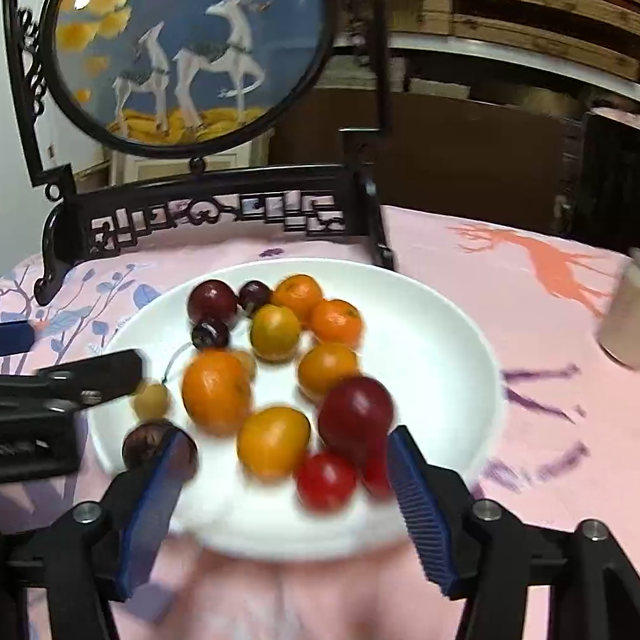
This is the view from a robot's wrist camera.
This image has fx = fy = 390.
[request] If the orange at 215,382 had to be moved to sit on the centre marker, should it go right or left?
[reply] right
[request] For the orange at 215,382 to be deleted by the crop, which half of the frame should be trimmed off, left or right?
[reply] left
